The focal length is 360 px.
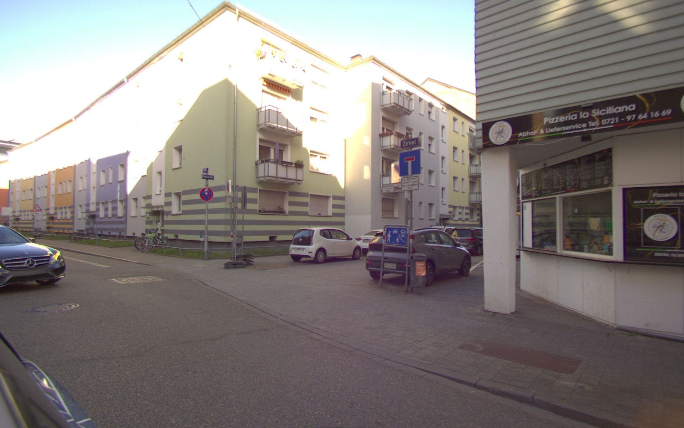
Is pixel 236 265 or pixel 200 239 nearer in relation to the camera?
pixel 236 265

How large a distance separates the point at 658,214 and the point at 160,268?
14.0 metres

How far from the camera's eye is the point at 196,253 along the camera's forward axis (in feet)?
57.2

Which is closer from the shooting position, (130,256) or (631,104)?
(631,104)

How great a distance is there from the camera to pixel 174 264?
14.4 metres

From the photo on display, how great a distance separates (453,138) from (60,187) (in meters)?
43.6

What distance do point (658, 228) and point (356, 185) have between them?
19.4m

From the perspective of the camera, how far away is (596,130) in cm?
543

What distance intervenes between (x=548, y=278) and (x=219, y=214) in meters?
14.8

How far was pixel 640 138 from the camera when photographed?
5347mm

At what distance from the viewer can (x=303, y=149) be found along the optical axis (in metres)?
21.9

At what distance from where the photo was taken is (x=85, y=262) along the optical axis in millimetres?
15080

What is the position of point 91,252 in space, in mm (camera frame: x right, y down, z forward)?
(-13879, 2189, 20091)

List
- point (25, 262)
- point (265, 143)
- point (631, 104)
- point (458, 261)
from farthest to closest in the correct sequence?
point (265, 143) → point (458, 261) → point (25, 262) → point (631, 104)

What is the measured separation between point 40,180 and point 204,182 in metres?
40.6

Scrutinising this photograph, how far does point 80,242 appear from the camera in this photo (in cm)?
2783

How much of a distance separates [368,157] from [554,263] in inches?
673

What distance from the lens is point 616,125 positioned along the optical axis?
522cm

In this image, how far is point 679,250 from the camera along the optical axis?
502cm

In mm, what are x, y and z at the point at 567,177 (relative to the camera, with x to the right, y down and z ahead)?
(4438, -657, 6833)

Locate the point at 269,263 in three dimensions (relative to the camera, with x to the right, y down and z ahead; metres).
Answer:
(-2.83, 2.05, 14.86)

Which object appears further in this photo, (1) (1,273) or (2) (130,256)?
(2) (130,256)

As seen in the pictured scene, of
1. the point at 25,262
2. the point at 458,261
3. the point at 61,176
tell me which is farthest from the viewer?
the point at 61,176
